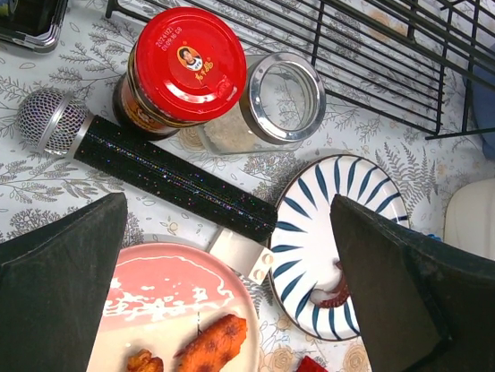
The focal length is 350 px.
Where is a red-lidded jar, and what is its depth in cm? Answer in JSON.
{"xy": [183, 78], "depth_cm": 19.4}
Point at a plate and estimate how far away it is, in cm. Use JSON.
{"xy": [302, 242], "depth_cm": 37.4}
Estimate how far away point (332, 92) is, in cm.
40.1
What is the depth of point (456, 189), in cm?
49.7
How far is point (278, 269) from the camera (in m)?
0.357
